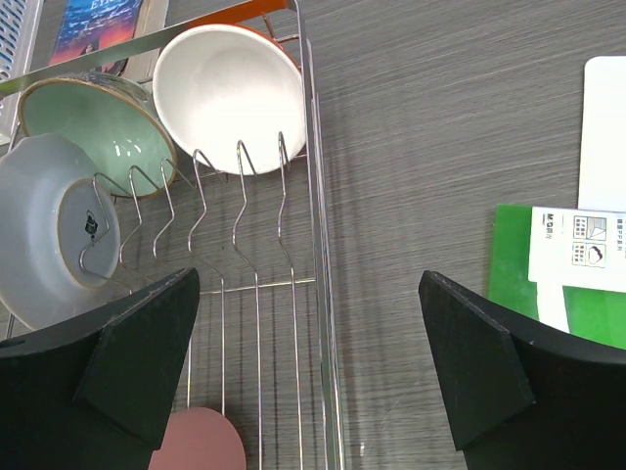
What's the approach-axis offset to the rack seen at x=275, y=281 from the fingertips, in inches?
3.8 in

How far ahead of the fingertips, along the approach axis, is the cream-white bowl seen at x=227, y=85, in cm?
18.1 cm

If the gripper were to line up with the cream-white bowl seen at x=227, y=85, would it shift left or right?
left

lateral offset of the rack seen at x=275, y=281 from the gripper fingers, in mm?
31 mm left

